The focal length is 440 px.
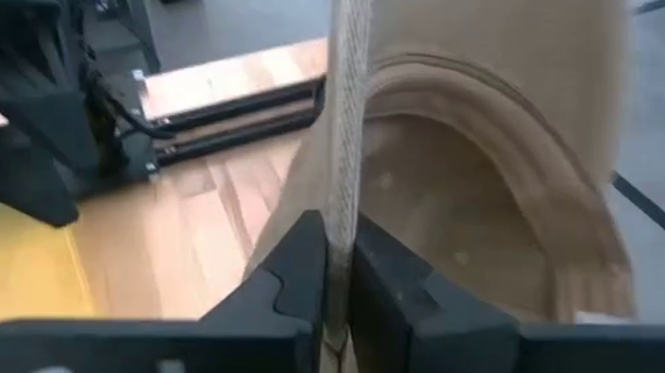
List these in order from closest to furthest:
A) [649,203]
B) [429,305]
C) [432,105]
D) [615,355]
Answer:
1. [615,355]
2. [429,305]
3. [432,105]
4. [649,203]

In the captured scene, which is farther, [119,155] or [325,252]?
[119,155]

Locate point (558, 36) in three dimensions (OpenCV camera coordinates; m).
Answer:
(0.093, -0.063, 0.189)

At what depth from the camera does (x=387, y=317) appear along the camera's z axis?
7.1cm

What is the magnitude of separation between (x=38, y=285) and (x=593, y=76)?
0.51 meters

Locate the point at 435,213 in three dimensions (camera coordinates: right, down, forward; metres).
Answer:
(0.043, 0.011, 0.194)

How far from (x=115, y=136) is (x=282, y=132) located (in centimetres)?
22.3

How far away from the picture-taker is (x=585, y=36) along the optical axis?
191 mm

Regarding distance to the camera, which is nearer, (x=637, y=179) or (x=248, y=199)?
(x=248, y=199)

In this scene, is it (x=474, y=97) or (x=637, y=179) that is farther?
(x=637, y=179)

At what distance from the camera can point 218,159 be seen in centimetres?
58.7

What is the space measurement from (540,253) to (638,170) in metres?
1.93

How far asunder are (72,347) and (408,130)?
0.16 metres

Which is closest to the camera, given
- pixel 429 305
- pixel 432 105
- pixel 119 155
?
pixel 429 305

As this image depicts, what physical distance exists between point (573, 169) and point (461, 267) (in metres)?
0.06

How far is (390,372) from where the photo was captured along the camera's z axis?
74 mm

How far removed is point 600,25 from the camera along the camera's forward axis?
0.19m

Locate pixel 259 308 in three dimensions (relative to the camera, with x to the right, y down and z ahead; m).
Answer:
(-0.010, 0.017, 0.062)

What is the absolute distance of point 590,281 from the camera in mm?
209

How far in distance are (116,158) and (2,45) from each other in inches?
14.27

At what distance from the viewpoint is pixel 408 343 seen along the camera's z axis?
0.209 feet

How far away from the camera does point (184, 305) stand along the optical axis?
451mm

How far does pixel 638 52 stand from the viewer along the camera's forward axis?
236.5 cm
